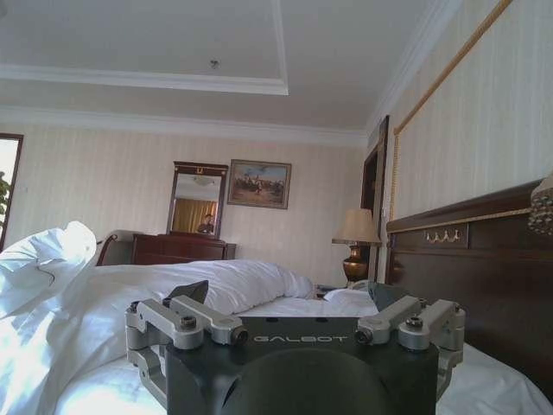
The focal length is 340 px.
Prompt: Find the depth of point x=457, y=156. Measure in centimeters. Just the number.
Response: 154

Prompt: am i right that point x=388, y=264 is further from camera than point x=59, y=264
Return a boolean.
Response: True

Prompt: How far off is point x=187, y=252 from whoever took this picture (centimeters)? Just the number.
Response: 386

Prompt: How far into the scene is point x=528, y=169, counting from the camera (centimeters)? Just the number.
Response: 103

Prompt: What's the depth to point x=136, y=143 (centimeters)? Just the number.
Response: 452

Prompt: How far into the scene is point x=91, y=140, counting from the camera (centimeters)? Just the number.
Response: 458

Prompt: Give me the direct distance from point x=59, y=264 to point x=136, y=143. Measure in centimeters. Just the number.
Response: 398

